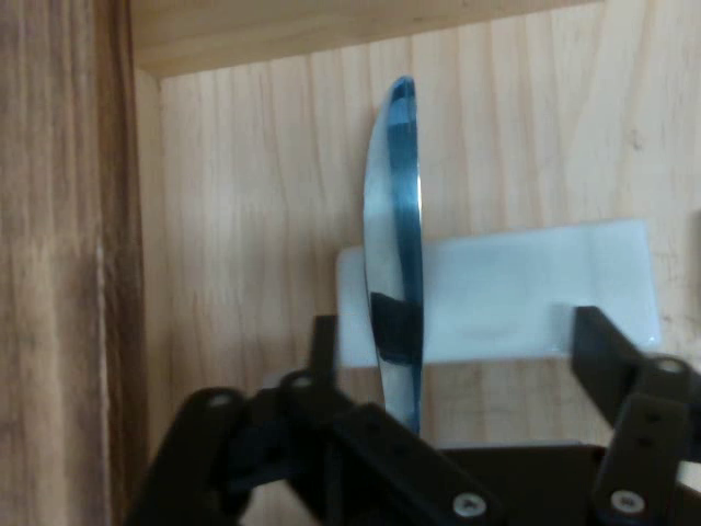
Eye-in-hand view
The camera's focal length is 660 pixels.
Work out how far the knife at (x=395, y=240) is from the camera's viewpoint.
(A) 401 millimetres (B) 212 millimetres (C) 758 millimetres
B
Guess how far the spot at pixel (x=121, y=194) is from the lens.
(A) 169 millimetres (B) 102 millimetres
A
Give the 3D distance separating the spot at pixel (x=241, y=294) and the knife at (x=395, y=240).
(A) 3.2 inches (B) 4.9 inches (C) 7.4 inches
A
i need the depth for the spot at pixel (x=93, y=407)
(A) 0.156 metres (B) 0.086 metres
A
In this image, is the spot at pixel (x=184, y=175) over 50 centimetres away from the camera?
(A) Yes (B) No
B
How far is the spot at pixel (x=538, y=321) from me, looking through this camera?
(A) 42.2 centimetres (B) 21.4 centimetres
B
